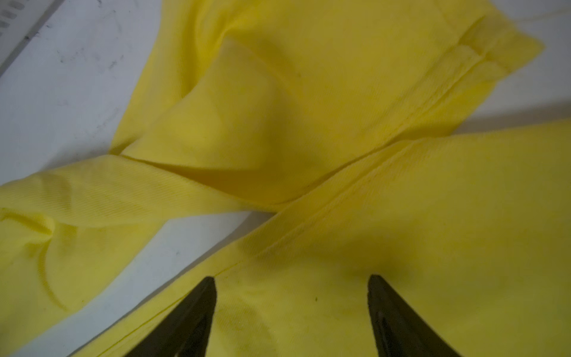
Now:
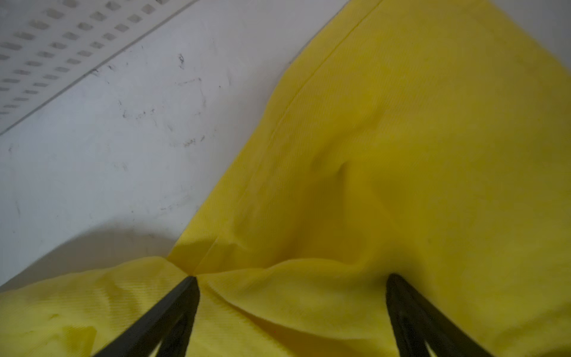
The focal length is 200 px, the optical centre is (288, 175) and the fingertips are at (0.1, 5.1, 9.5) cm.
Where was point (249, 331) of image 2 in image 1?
[151, 173]
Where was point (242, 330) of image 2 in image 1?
[147, 174]
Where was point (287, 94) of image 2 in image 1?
out of view
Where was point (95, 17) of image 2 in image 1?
out of view
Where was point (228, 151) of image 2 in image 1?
[141, 60]
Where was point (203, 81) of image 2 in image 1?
[117, 11]
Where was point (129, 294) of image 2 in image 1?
[59, 177]
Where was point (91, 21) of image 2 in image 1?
out of view
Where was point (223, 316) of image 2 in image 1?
[132, 173]
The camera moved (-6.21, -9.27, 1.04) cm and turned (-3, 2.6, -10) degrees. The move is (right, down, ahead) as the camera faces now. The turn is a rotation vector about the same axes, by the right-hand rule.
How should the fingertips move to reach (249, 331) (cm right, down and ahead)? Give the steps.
Same point in image 1: (151, 173)
Lens distortion: small
Corrected for the turn = (151, 173) rotated by (3, -2.6, 10) degrees = (140, 137)
Shift in y = 137 − 331 = -194 px
Pixels from centre = 137 − 175 = -38 px
Depth = (focal length × move down − pixels from centre × move ahead) / shift = (200 × (-9.27) − (-38) × 1.04) / (-194) = (-1854 − (-39.52)) / (-194) = -1814.48 / (-194) = 9.4 cm
Right of the camera ≈ -1.8 cm
Down from the camera ≈ 6.9 cm
Offset = (right, down, depth) − fingertips = (-1.8, 6.9, 9.4) − (0.1, 5.1, 9.5) = (-1.9, 1.8, -0.1) cm
Would closing now pinch that exact spot? maybe
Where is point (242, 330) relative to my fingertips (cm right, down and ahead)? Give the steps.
Same point in image 1: (147, 174)
Lens distortion: small
Corrected for the turn = (147, 174) rotated by (3, -2.6, 10) degrees = (136, 137)
Shift in y = 137 − 330 = -193 px
Pixels from centre = 137 − 175 = -38 px
Depth = (focal length × move down − pixels from centre × move ahead) / shift = (200 × (-9.27) − (-38) × 1.04) / (-193) = (-1854 − (-39.52)) / (-193) = -1814.48 / (-193) = 9.4 cm
Right of the camera ≈ -2.2 cm
Down from the camera ≈ 6.8 cm
Offset = (right, down, depth) − fingertips = (-2.2, 6.8, 9.4) − (0.1, 5.1, 9.5) = (-2.3, 1.7, -0.1) cm
Would closing now pinch that exact spot? maybe
